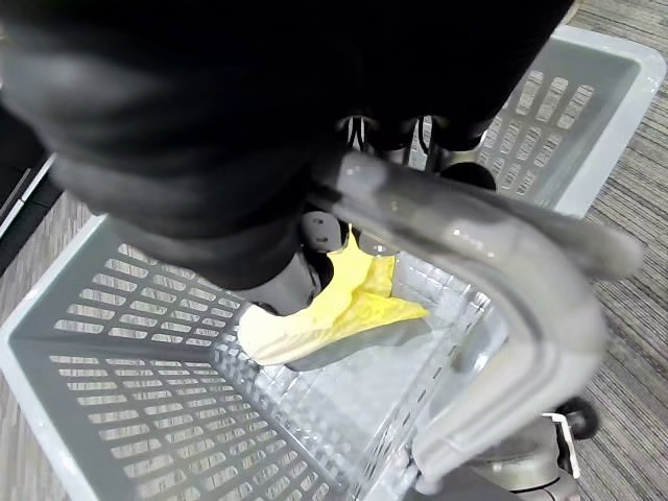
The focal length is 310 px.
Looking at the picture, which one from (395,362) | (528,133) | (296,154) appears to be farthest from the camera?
(395,362)

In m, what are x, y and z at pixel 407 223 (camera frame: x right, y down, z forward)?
(0.016, -0.008, 0.063)

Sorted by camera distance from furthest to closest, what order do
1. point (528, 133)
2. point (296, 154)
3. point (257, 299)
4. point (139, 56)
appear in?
point (528, 133) → point (257, 299) → point (296, 154) → point (139, 56)

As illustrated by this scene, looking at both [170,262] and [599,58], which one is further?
[599,58]

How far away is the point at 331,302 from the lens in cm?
32.6

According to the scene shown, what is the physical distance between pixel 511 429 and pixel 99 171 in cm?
10.3

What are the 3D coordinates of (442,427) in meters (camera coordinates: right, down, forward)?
(0.034, 0.048, 0.093)

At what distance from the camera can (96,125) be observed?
0.044 m

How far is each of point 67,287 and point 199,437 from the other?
169 millimetres

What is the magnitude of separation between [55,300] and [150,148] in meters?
0.292

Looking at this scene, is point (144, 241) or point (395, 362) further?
point (395, 362)

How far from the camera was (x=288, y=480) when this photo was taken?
29.3 cm

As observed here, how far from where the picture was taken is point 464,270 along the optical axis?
62mm

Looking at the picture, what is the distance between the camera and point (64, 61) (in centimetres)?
3.9

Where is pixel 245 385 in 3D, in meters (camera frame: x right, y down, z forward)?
(-0.098, 0.151, 0.386)

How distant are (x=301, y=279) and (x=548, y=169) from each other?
24.0cm

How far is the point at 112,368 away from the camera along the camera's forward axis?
280 mm

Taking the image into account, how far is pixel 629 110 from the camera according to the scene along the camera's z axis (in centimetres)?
15.3

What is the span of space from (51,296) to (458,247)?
0.319 m

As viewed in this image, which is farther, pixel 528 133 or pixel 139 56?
pixel 528 133

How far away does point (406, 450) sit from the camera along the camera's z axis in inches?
5.42

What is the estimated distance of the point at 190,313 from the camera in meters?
0.366

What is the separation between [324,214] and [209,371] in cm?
34.6
